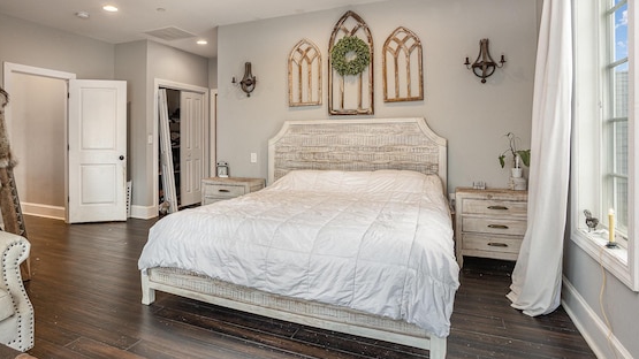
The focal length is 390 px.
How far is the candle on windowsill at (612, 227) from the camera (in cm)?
208.4
